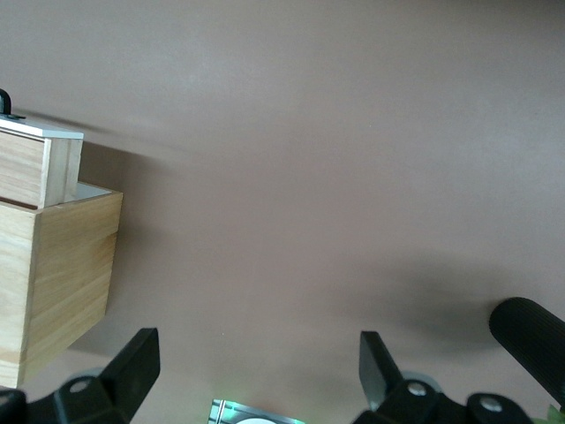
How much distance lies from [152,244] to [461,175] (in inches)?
21.93

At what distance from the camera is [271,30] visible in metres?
0.55

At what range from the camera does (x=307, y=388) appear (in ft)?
2.18

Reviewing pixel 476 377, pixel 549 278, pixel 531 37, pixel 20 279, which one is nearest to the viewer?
pixel 20 279

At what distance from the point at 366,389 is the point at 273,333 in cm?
54.0

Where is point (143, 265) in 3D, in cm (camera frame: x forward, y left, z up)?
(64.1, 26.6, -9.8)

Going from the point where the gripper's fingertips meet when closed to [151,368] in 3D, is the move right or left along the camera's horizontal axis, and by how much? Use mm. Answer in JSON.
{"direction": "left", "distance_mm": 46}

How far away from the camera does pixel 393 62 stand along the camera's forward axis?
1.776 feet

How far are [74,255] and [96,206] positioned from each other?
0.273 ft

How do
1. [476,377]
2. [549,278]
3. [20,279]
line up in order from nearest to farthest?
[20,279] → [549,278] → [476,377]

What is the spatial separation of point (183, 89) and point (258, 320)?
433 millimetres

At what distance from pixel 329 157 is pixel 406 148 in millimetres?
127

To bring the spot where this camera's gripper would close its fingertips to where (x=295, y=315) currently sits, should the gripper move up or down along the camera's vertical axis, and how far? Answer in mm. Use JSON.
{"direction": "down", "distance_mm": 131}

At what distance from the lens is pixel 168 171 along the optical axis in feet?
1.98

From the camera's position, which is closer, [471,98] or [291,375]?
[471,98]

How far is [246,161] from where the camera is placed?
0.59m

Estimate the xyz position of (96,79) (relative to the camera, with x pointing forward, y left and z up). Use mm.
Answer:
(582, 323, 229)

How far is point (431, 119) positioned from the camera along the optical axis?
554 mm

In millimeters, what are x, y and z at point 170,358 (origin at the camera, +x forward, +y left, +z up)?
(675, 226, -288)

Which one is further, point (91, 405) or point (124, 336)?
point (124, 336)

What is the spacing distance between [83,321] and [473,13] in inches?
31.97

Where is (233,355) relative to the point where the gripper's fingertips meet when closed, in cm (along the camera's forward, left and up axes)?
(49.9, 8.9, -21.7)

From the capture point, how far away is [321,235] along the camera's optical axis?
60.4cm

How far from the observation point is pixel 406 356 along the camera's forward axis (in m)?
0.64

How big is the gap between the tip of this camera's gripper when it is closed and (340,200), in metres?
0.45

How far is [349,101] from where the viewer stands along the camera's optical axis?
558mm

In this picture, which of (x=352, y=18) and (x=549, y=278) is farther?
(x=549, y=278)
